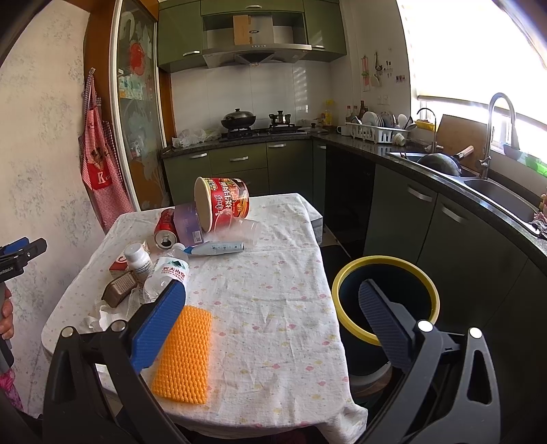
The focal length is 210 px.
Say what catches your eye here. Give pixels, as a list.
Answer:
- clear water bottle (166, 276)
- sink counter (479, 184)
- clear plastic cup (244, 229)

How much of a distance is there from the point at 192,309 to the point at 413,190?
78.5 centimetres

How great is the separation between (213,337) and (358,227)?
43.26 inches

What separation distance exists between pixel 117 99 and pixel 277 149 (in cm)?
126.6

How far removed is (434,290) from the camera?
12.44 inches

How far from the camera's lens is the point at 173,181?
1.629m

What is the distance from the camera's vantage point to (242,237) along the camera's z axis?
0.474m

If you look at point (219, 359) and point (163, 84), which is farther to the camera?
point (163, 84)

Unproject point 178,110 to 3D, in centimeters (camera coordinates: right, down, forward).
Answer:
(-94.8, -116.7, 179.2)

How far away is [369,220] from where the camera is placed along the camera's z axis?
1.033m

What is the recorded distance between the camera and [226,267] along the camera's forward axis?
1.272ft

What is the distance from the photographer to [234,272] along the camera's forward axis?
1.233 ft

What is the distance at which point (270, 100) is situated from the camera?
1897 mm

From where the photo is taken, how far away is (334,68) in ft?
5.616

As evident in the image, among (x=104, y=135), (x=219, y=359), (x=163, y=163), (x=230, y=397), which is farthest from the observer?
(x=163, y=163)

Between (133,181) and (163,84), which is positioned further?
(163,84)

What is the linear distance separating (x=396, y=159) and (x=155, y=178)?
62.01 inches

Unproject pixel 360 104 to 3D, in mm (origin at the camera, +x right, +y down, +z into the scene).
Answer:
(810, -1082, 1560)
